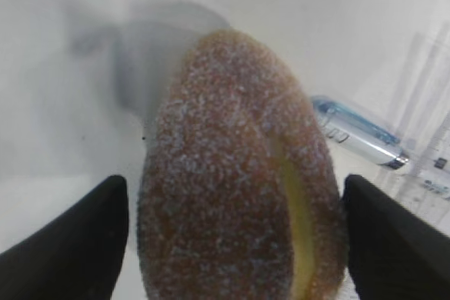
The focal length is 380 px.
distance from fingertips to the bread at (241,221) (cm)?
roughly 2.6 centimetres
